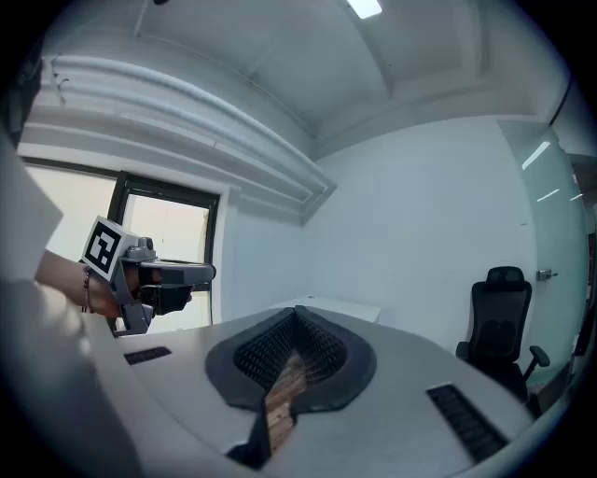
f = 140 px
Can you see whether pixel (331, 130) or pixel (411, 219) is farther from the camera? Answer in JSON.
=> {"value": "pixel (331, 130)"}
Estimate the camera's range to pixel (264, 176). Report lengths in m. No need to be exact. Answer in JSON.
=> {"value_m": 1.4}
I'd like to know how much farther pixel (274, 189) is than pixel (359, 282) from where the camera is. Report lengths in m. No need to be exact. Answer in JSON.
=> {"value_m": 0.3}
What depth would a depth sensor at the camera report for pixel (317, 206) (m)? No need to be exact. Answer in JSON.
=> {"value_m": 1.7}
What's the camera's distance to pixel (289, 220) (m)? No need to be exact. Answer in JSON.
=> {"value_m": 1.7}
